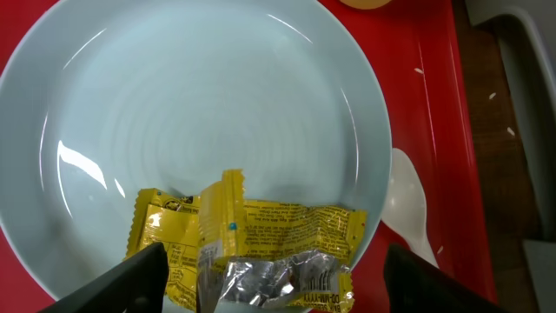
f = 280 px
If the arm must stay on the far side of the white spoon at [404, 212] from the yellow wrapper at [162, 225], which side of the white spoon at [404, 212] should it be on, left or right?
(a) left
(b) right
b
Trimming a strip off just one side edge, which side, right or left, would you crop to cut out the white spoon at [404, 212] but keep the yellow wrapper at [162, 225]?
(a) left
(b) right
b
